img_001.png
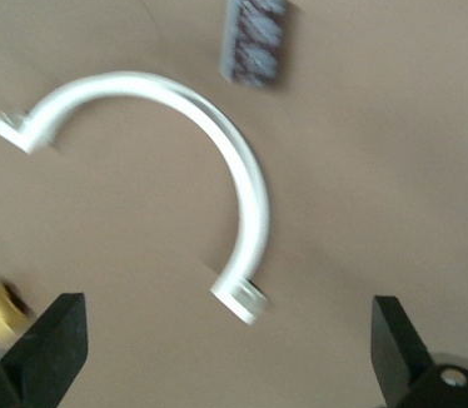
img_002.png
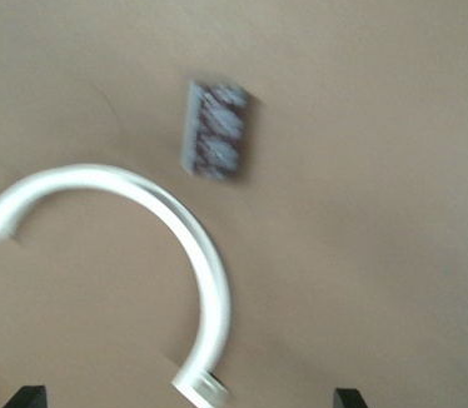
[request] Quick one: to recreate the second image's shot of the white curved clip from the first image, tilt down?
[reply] no
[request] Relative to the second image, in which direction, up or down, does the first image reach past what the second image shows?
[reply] down
